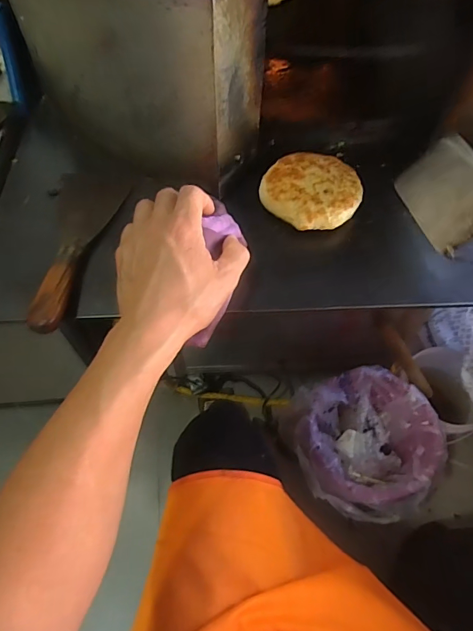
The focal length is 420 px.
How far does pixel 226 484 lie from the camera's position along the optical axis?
48.9 cm

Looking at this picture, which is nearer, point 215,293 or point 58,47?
point 215,293

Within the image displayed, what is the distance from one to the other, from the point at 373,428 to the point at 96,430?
2.301 feet

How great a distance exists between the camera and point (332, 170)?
427 mm

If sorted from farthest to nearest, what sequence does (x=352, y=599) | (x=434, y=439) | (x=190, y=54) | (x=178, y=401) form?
(x=178, y=401) > (x=434, y=439) > (x=352, y=599) > (x=190, y=54)

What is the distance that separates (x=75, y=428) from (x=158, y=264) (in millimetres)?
136

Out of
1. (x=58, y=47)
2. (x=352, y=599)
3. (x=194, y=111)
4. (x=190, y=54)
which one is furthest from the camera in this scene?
(x=352, y=599)

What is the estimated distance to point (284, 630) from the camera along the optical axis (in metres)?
0.42

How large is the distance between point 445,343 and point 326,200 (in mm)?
789

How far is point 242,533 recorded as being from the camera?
469mm

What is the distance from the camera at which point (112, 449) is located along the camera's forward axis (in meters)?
0.30

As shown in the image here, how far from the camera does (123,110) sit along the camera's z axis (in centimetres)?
40.1

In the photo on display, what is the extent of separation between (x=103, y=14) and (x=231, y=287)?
241 millimetres

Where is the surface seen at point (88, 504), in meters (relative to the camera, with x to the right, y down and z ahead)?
(-0.100, 0.128, 0.285)

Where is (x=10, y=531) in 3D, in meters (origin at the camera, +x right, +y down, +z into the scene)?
(-0.144, 0.137, 0.267)

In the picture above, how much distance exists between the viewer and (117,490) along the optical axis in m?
0.31

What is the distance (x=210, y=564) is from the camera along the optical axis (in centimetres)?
44.5

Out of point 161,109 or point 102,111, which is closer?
point 161,109

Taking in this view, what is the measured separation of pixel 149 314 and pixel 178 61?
203 millimetres

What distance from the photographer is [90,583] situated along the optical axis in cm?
28.2

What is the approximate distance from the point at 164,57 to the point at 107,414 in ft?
0.92

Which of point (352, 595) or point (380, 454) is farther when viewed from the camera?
point (380, 454)

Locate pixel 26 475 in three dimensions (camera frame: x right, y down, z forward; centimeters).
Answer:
(-14.3, 10.9, 28.6)
